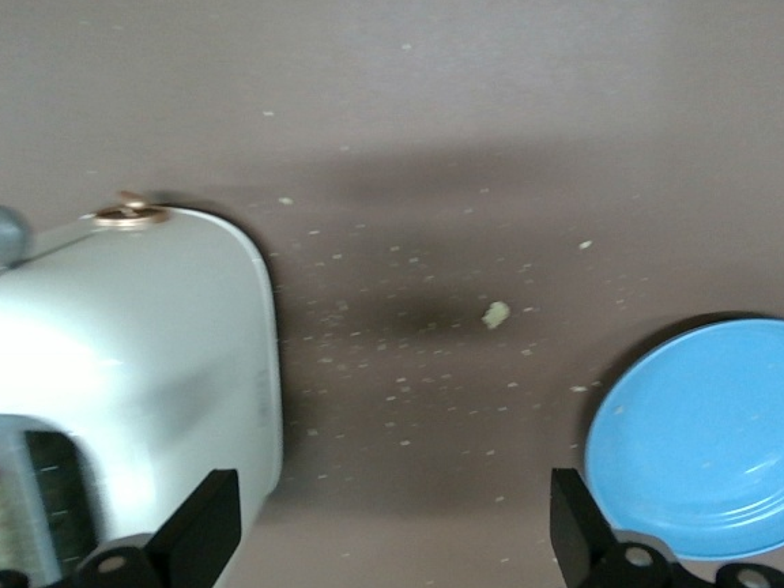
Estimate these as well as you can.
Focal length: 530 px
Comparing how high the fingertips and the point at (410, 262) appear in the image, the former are lower.
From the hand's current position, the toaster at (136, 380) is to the left.
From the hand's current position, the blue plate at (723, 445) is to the right.
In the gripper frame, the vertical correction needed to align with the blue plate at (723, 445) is 8 cm down.
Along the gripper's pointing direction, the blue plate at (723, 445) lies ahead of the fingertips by 21 cm.
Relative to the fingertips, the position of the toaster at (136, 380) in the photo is higher.
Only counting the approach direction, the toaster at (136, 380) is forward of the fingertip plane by 5 cm.
